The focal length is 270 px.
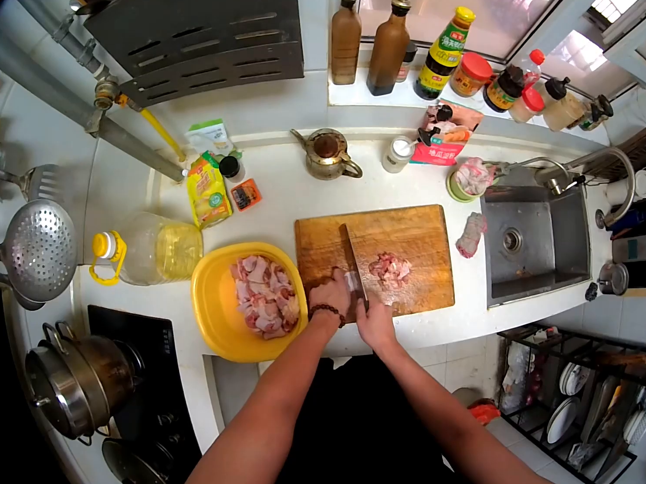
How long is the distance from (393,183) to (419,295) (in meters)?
0.303

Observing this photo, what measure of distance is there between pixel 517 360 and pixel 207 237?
62.76 inches

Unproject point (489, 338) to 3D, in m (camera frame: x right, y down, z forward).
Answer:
(1.017, 0.622, 1.357)

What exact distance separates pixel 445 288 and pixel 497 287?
0.409 metres

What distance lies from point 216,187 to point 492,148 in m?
0.819

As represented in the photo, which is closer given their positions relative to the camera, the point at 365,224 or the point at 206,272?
the point at 206,272

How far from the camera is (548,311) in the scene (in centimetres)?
67.1

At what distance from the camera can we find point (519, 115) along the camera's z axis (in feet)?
1.679

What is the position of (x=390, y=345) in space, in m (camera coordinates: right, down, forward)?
(0.127, 0.200, 0.476)

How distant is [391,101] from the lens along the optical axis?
0.551 metres

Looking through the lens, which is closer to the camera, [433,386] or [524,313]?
[433,386]

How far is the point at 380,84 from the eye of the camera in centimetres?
51.3

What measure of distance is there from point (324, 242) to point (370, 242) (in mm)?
113

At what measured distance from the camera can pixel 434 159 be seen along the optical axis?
0.650 m

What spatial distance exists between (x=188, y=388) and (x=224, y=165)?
66.8 cm

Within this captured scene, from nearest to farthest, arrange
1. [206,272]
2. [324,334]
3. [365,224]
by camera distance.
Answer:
[324,334], [206,272], [365,224]

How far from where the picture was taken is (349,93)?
55.0 cm

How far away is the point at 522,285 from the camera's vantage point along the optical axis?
33.35 inches

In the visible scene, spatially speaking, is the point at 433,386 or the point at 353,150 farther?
the point at 353,150

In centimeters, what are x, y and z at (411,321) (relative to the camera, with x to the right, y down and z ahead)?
(23.1, 21.3, 66.1)

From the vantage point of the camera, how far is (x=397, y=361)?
45.0cm

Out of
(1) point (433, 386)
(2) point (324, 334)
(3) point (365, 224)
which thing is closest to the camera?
(1) point (433, 386)

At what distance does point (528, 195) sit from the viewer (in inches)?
32.02
